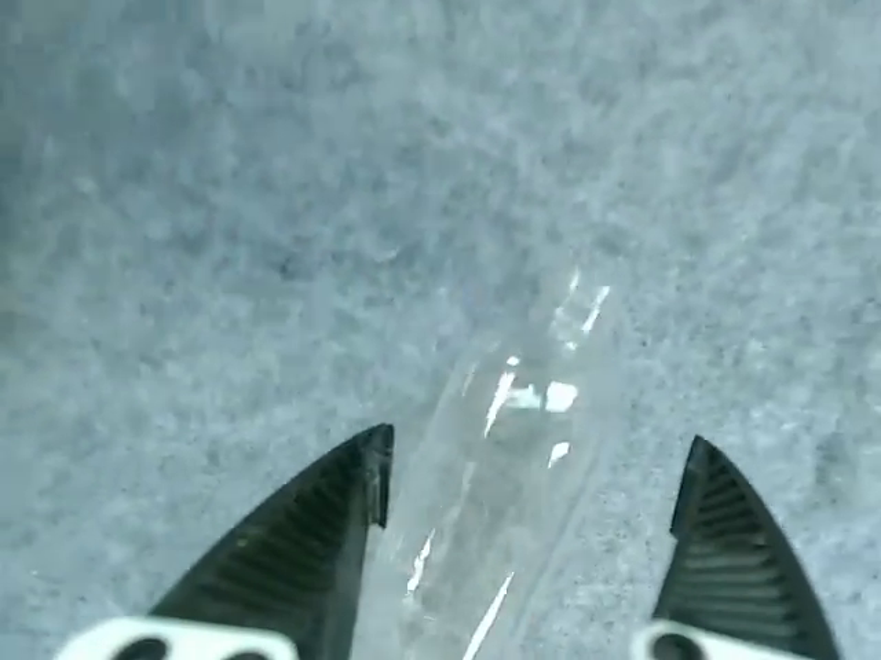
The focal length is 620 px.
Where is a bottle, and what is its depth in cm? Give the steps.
Position in the image: (500, 475)
Endpoints: (421, 444), (576, 516)
Apparent size = sqrt((576 - 421)^2 + (516 - 444)^2) = 171 px
Physical size ≈ 4.8 cm
Distance = focal length * physical size / apparent size = 620 * 4.8 / 171 = 17.4 cm
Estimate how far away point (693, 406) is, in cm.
16.6
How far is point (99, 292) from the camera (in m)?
0.15
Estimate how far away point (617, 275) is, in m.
0.15
